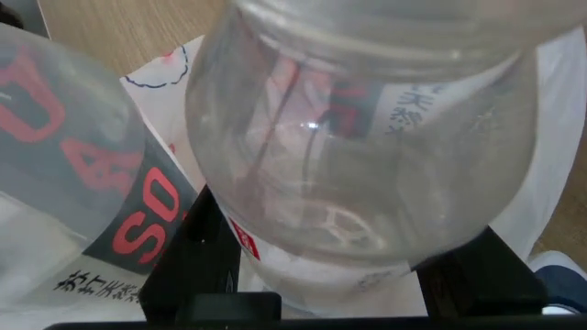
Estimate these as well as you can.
**Question:** Pixel [551, 270] or pixel [107, 40], which one's closer?
**Answer:** Pixel [551, 270] is nearer.

**Question:** How far away from the viewer does pixel [78, 27] sit?
**Answer:** It's roughly 12.8 inches from the lens.

**Question:** how far pixel [551, 270] from pixel [140, 52]
**Answer:** ~13.8 inches

**Question:** Pixel [136, 36] is how far from the camera?
**Answer:** Estimated at 12.4 inches.

**Question:** How far is pixel [107, 24] from pixel [171, 36]?
**Answer:** approx 3.2 inches

